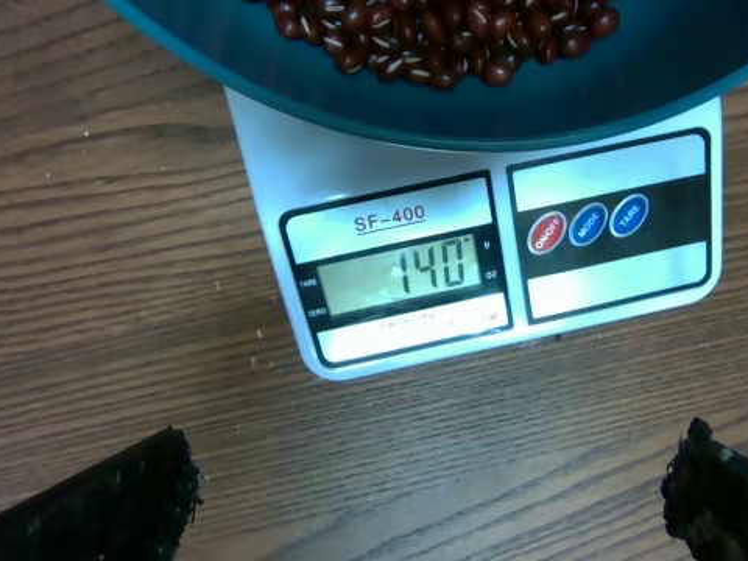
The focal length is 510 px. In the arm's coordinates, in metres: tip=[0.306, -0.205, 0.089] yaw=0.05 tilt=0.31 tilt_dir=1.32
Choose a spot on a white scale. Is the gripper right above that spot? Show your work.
White scale: pixel (452, 254)
Where the gripper would land: (418, 338)
Offset right in the image ≈ 0.011 m
Offset up in the image ≈ 0.031 m
Image right, in the arm's axes = (cos(yaw), sin(yaw)) = (cos(0.05), sin(0.05)) = (0.999, 0.050)
Image up, in the arm's axes = (-sin(yaw), cos(yaw)) = (-0.050, 0.999)
Move = offset right * image right + offset up * image up = 0.011 * (0.999, 0.050) + 0.031 * (-0.050, 0.999) = (0.009, 0.032) m
Goal = tip + move = (0.306, -0.205) + (0.009, 0.032) = (0.315, -0.173) m
Length of the move = sqrt(0.009^2 + 0.032^2) = 0.033 m
Lined up (within 0.02 m)? 0.033 >= 0.02, so no
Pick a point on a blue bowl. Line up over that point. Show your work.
Blue bowl: pixel (688, 47)
Where the gripper would land: (418, 338)
Offset right in the image ≈ 0.052 m
Offset up in the image ≈ 0.080 m
Image right, in the arm's axes = (cos(yaw), sin(yaw)) = (cos(0.05), sin(0.05)) = (0.999, 0.050)
Image up, in the arm's axes = (-sin(yaw), cos(yaw)) = (-0.050, 0.999)
Move = offset right * image right + offset up * image up = 0.052 * (0.999, 0.050) + 0.080 * (-0.050, 0.999) = (0.048, 0.083) m
Goal = tip + move = (0.306, -0.205) + (0.048, 0.083) = (0.354, -0.122) m
Length of the move = sqrt(0.048^2 + 0.083^2) = 0.096 m
Lined up to begin with (within 0.02 m)? 0.096 >= 0.02, so no
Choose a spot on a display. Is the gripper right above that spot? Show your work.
Display: pixel (426, 270)
Where the gripper would land: (418, 338)
Offset right in the image ≈ 0.002 m
Offset up in the image ≈ 0.025 m
Image right, in the arm's axes = (cos(yaw), sin(yaw)) = (cos(0.05), sin(0.05)) = (0.999, 0.050)
Image up, in the arm's axes = (-sin(yaw), cos(yaw)) = (-0.050, 0.999)
Move = offset right * image right + offset up * image up = 0.002 * (0.999, 0.050) + 0.025 * (-0.050, 0.999) = (0.001, 0.025) m
Goal = tip + move = (0.306, -0.205) + (0.001, 0.025) = (0.307, -0.180) m
Length of the move = sqrt(0.001^2 + 0.025^2) = 0.025 m
Lined up (within 0.02 m)? 0.025 >= 0.02, so no
